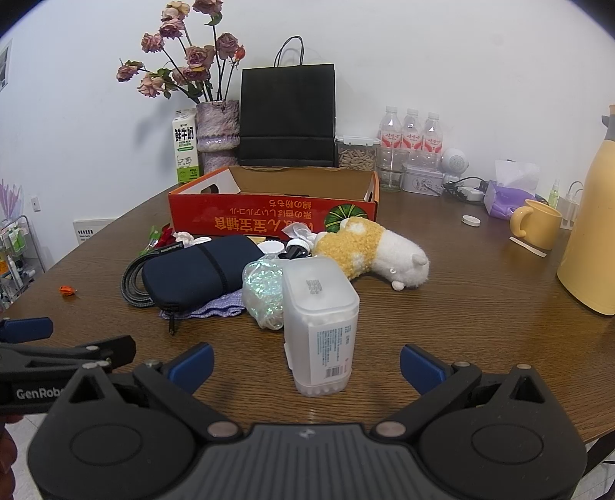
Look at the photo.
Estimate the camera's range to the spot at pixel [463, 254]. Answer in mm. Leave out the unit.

409

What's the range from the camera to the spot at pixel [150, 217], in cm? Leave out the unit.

54.7

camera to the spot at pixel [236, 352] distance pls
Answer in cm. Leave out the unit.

24.2

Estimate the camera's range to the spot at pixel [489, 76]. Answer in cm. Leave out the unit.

58.3

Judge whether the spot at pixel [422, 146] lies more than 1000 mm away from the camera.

Nope

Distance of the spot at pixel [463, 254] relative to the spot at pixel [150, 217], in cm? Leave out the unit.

61.6

